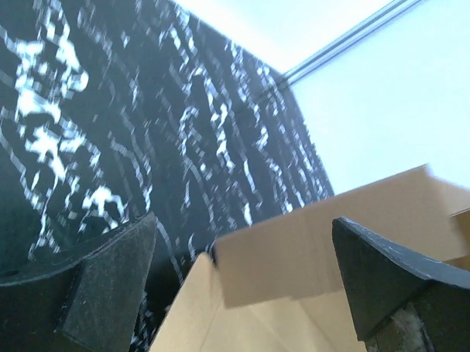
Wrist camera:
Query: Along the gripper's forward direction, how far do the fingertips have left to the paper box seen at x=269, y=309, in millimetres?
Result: 25 mm forward.
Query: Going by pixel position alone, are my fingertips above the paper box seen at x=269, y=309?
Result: Yes.
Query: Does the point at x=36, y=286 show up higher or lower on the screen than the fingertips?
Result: The point at x=36, y=286 is lower in the shot.
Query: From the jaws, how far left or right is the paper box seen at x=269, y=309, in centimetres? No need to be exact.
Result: I'd say 2 cm right.
